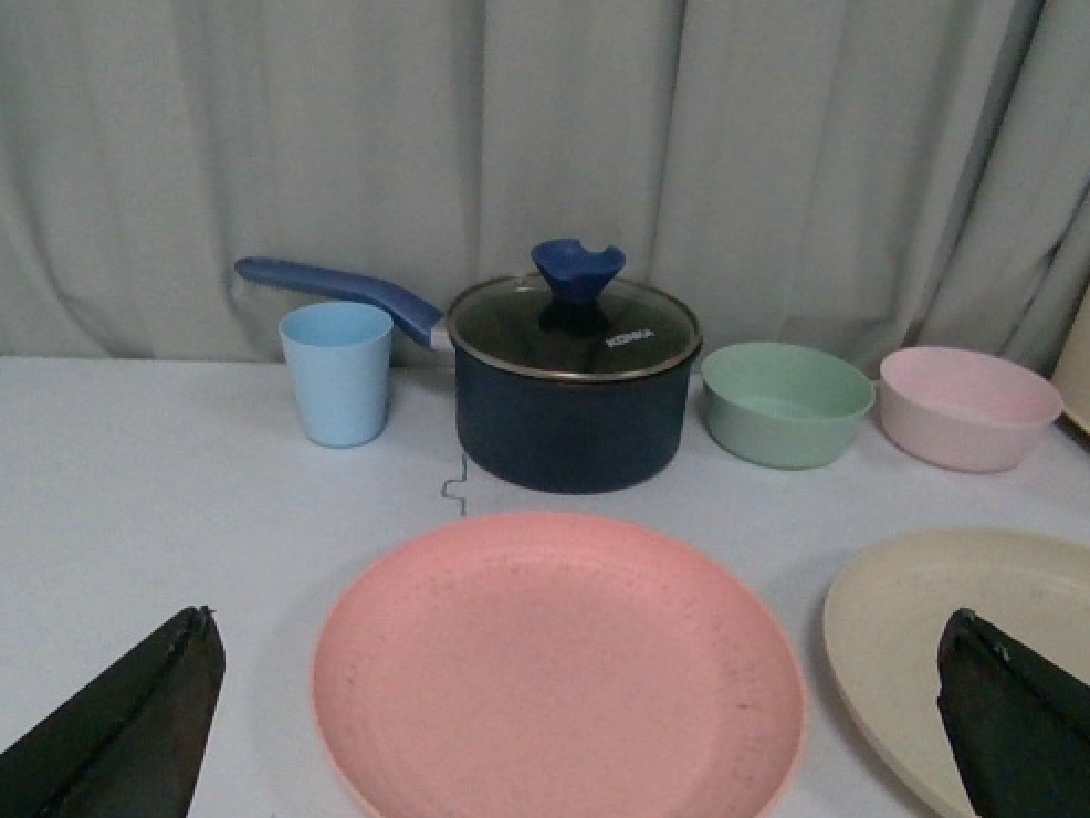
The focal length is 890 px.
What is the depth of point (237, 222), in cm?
64.4
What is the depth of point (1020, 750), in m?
0.085
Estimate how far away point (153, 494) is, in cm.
57.3
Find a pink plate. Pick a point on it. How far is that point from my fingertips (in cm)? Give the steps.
Where the fingertips would meet: pixel (559, 617), depth ≈ 10.2 cm
Pink plate: pixel (562, 704), depth ≈ 42.3 cm
Ahead = object depth − fingertip depth = 42.3 − 10.2 = 32.1 cm
Right of the fingertips ≈ 3.0 cm
Down from the fingertips ≈ 11.0 cm
Straight-line distance = √(ahead² + right² + down²) = √(32.1² + 3.0² + 11.0²) = 34.1 cm
